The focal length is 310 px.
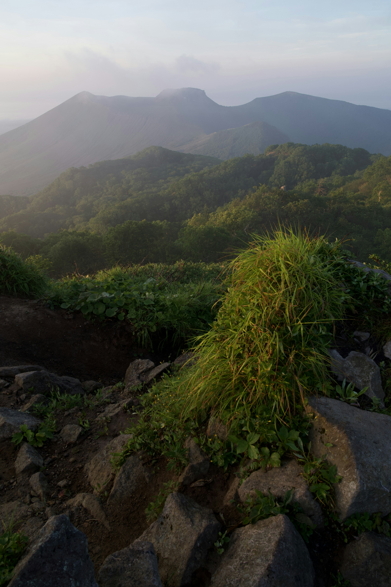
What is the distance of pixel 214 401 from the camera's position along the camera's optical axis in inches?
92.1

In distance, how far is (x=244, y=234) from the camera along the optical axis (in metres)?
29.8

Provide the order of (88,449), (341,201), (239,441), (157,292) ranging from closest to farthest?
(239,441)
(88,449)
(157,292)
(341,201)

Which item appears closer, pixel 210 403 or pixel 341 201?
pixel 210 403

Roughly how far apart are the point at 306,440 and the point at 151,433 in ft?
3.76

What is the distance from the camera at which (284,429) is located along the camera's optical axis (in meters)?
2.04

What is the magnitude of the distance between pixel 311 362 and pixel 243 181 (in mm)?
69104

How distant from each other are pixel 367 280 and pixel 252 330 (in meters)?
1.65

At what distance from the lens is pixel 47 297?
5223 millimetres

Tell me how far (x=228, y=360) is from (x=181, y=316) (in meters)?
2.64

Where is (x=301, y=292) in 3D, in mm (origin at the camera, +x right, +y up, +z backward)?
(797, 6, -2318)

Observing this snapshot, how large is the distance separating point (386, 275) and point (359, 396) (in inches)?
67.9

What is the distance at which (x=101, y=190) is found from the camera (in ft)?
232

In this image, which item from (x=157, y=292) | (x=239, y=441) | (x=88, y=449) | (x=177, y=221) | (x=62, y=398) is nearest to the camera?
(x=239, y=441)

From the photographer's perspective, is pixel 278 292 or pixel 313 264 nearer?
pixel 278 292

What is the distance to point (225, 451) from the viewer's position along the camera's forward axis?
2143mm

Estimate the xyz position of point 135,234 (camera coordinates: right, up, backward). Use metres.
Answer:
(-5.20, 5.10, -26.72)

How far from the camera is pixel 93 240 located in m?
26.2

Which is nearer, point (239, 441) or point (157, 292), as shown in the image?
point (239, 441)

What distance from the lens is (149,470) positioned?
2.24m

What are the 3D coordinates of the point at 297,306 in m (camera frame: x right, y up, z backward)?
(0.74, -0.10, -2.26)

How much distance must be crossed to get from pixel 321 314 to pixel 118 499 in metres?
1.99

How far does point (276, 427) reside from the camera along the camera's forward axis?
6.87 feet
